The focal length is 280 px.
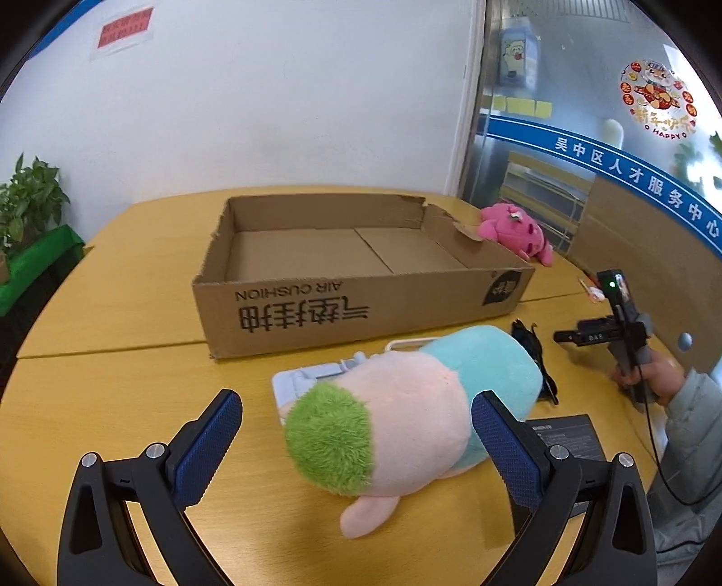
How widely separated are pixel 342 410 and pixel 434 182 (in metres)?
1.25

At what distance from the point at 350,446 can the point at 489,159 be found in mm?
1342

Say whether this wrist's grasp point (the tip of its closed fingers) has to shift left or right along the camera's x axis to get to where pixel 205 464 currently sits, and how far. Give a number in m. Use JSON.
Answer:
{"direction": "left", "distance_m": 0.049}

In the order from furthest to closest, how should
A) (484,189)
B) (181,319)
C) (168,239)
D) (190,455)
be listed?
(484,189)
(168,239)
(181,319)
(190,455)

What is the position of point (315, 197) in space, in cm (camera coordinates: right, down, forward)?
(-8.1, -22.3, 51.2)

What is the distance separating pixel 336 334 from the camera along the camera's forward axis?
0.30 m

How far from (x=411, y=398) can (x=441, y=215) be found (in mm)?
537

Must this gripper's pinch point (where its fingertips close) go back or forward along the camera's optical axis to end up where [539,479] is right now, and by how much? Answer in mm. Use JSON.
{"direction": "back", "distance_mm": 76}

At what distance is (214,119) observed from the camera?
26.70 inches

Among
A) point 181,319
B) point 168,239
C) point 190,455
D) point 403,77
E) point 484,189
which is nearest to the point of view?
point 190,455

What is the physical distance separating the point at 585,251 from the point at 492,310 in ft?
2.33

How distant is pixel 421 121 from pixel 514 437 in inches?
47.82

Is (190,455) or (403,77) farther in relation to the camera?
(403,77)

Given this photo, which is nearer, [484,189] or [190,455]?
[190,455]

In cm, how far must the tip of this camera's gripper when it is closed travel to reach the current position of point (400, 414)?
3.1

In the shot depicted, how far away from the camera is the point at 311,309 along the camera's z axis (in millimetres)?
266

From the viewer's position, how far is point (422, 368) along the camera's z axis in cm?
15.9

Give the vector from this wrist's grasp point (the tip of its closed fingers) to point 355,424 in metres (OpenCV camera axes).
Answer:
(-0.001, 0.022, 0.001)

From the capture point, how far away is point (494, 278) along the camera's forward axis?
335 mm

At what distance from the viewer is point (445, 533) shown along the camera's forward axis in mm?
156

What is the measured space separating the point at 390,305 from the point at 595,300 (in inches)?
24.77

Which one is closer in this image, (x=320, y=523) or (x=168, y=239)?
(x=320, y=523)

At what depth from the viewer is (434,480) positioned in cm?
19.5

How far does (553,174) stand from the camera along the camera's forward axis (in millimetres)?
761

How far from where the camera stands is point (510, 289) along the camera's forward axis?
0.37 m

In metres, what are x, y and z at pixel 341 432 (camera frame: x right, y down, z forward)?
(-0.007, 0.061, 0.129)

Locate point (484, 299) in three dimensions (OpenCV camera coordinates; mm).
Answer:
(177, -15, 355)
